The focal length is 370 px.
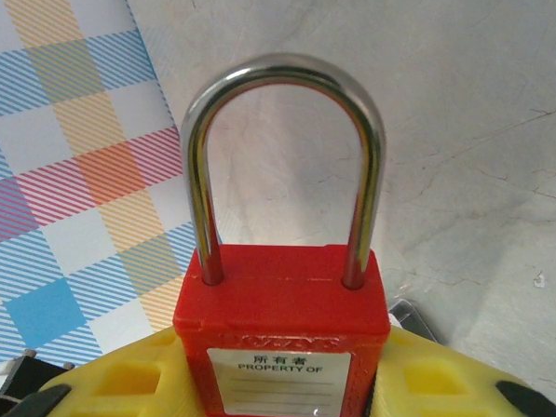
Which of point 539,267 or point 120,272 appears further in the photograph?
point 120,272

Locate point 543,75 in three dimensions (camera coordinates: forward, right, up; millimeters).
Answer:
(162, 118, 59)

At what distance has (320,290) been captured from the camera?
7.3 centimetres

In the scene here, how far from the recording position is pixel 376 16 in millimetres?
218

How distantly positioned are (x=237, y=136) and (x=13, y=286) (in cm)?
42.9

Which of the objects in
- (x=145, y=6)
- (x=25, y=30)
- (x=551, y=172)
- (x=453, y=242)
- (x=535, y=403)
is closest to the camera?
(x=535, y=403)

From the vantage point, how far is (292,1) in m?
0.271

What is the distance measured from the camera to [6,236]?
547 millimetres

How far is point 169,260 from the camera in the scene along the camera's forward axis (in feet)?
2.199

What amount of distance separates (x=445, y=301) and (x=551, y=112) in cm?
14.9

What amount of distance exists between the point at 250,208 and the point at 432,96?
0.310 metres

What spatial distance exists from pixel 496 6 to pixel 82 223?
61.6 centimetres

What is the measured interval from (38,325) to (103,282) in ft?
0.365

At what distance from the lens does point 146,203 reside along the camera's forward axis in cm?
64.7

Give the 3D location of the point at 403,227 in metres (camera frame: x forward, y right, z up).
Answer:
(0.270, 0.092, -0.014)

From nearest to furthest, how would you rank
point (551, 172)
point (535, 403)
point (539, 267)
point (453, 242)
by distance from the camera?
point (535, 403), point (551, 172), point (539, 267), point (453, 242)

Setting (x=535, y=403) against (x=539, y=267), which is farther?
(x=539, y=267)

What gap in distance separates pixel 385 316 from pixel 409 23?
0.627 ft

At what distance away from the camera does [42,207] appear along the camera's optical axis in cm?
56.9

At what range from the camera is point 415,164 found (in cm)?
23.8

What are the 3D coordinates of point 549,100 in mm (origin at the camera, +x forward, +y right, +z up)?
(163, 122, 49)

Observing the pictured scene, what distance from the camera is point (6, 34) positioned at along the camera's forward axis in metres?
0.541

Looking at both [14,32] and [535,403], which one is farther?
[14,32]
